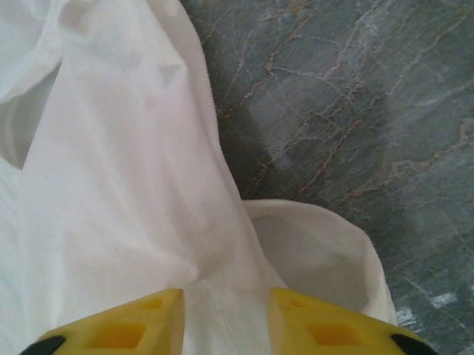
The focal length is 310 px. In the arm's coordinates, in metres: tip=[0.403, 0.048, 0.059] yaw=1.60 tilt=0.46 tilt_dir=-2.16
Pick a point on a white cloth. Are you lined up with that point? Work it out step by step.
White cloth: at (120, 208)
Going straight down, the gripper lands at: (235, 289)
Gap right in the image ≈ -0.047 m
Gap up in the image ≈ 0.022 m
Image right, in the arm's axes = (cos(yaw), sin(yaw)) = (cos(1.60), sin(1.60)) = (-0.029, 1.000)
Image up, in the arm's axes = (-sin(yaw), cos(yaw)) = (-1.000, -0.029)
Move = gap right × image right + gap up × image up = -0.047 × (-0.029, 1.000) + 0.022 × (-1.000, -0.029) = (-0.021, -0.048) m
Goal = tip + move = (0.403, 0.048) + (-0.021, -0.048) = (0.382, 0.000) m
Distance to move = √((-0.021)² + (-0.048)²) = 0.052 m
Lined up (within 0.02 m)? 0.052 ≥ 0.02, so no
